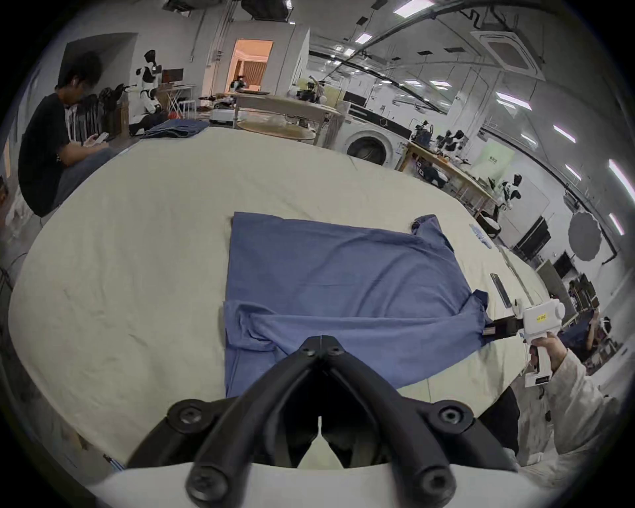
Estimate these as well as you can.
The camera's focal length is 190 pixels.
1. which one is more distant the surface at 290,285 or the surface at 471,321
I think the surface at 471,321.
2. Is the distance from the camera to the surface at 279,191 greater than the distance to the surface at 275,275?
yes
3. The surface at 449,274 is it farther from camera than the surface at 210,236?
yes
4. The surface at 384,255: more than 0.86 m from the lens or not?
no
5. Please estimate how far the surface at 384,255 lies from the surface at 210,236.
Best guess: 0.355 m.
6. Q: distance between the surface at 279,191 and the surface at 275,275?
roughly 0.261 m
